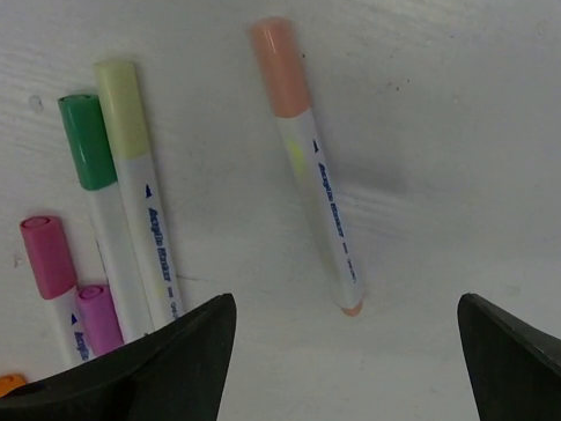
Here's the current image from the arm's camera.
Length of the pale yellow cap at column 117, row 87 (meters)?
0.032 metres
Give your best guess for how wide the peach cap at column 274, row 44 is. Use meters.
0.014 metres
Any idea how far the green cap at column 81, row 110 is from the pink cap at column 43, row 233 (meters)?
0.050 metres
